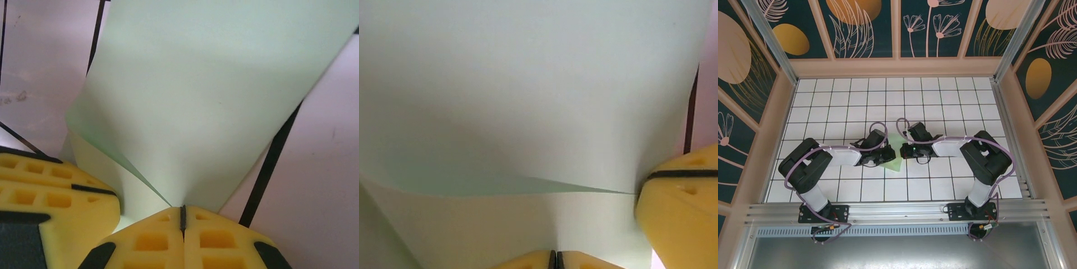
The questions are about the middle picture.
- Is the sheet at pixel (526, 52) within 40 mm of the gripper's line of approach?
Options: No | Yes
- No
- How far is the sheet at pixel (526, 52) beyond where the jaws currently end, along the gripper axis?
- 1.1 cm
